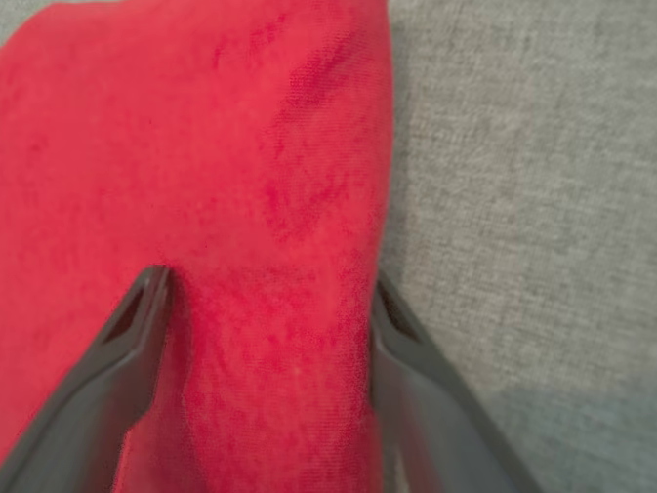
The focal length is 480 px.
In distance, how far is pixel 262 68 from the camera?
0.097 m

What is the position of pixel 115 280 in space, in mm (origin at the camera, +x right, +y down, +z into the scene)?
(-50, 8, 108)

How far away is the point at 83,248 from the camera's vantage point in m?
0.111

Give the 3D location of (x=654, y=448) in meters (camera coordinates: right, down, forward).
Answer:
(0.050, 0.031, 0.082)

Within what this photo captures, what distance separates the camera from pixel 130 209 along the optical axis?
0.107 meters

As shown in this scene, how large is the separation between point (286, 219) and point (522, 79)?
0.053 metres

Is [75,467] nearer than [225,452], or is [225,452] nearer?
[75,467]

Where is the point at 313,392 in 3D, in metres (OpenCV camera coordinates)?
(-0.003, 0.027, 0.089)

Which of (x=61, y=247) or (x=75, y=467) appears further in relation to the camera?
(x=61, y=247)

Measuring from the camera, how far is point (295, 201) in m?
0.093

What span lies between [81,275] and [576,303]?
0.341 ft

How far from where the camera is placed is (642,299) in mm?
87

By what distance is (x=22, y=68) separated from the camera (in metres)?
0.117

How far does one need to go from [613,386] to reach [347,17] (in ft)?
0.260

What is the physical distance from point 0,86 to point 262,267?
9.5cm

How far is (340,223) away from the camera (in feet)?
0.302

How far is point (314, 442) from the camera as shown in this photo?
0.290 ft

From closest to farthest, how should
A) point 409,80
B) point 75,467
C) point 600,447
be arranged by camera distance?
point 75,467 → point 600,447 → point 409,80

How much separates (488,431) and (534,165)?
0.165ft

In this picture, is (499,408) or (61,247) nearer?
(499,408)

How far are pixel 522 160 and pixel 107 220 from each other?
0.295 feet

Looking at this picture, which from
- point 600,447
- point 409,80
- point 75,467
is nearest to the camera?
point 75,467

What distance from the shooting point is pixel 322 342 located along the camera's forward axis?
0.089 m
